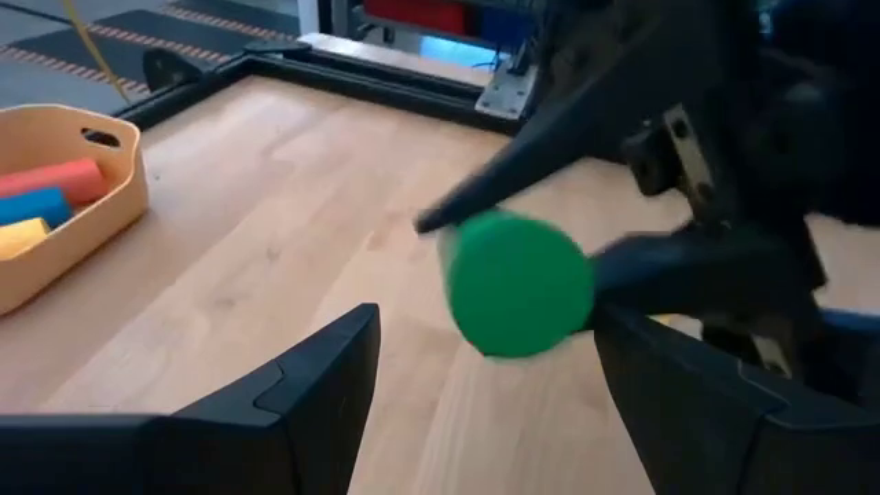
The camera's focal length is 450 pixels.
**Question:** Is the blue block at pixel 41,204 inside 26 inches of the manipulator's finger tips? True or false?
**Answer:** True

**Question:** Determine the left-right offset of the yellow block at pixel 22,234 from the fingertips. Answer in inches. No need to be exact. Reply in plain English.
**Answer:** 10 inches to the left, roughly.

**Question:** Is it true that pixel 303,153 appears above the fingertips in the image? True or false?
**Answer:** True.

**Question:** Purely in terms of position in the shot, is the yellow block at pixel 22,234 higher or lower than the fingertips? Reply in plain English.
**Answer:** In the shot, the yellow block at pixel 22,234 appears higher than the fingertips.

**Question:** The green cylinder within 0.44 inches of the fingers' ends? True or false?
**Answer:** False

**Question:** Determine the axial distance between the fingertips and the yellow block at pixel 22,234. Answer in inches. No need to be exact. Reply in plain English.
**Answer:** 6 inches from the fingertips.

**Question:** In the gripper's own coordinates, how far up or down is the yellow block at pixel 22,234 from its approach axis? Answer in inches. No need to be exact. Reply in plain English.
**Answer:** Go 1 inch down.

